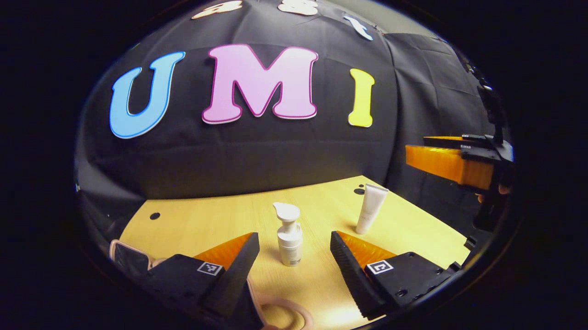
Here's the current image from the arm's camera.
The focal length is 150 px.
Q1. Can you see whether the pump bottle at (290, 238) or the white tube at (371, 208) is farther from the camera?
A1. the white tube

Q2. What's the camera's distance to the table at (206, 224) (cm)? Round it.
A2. ~38 centimeters

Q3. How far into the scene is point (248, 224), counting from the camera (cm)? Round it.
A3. ~41 centimeters

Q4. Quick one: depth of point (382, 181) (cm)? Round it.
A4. ~83 centimeters

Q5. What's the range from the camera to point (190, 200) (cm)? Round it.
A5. ~49 centimeters

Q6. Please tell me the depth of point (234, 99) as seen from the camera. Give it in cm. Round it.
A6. ~36 centimeters

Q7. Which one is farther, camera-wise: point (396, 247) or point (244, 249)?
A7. point (396, 247)

